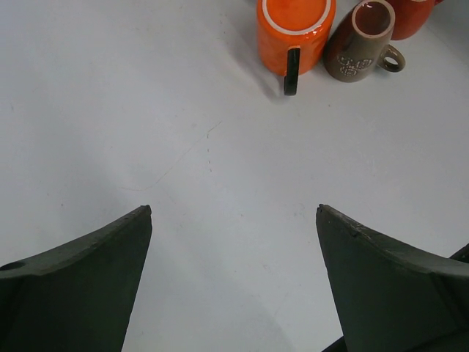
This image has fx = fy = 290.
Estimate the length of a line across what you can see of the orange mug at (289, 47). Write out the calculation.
Actual size ~ 7.6 cm
Edges: (258, 47), (323, 47)
Apparent size = 323 - 258 = 65 px
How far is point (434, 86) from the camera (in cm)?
35.3
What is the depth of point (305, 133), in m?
0.369
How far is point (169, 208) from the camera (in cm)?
38.5
